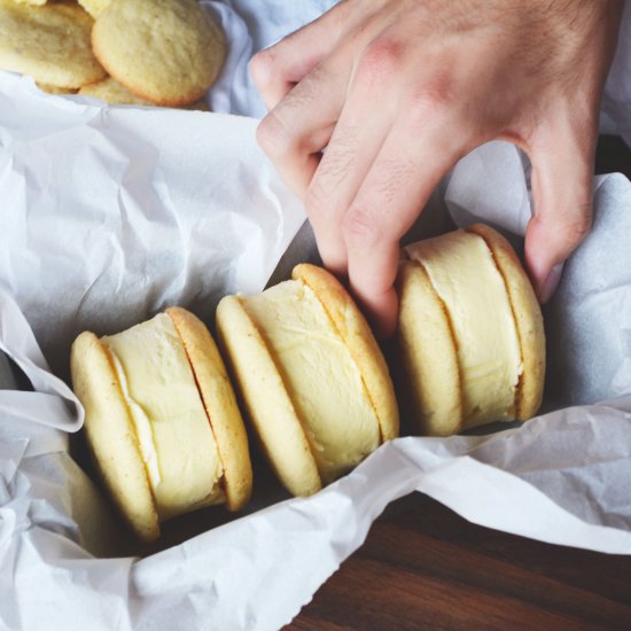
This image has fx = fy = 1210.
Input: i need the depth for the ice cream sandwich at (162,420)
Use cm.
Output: about 39 centimetres
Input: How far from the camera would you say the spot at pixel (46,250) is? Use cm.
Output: about 43 centimetres
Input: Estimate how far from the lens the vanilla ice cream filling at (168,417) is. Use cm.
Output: about 39 centimetres
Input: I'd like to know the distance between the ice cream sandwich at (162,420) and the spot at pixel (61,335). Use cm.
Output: about 7 centimetres
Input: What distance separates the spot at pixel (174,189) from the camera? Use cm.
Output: about 44 centimetres
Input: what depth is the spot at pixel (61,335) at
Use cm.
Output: about 44 centimetres
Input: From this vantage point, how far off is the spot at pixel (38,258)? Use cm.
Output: about 43 centimetres
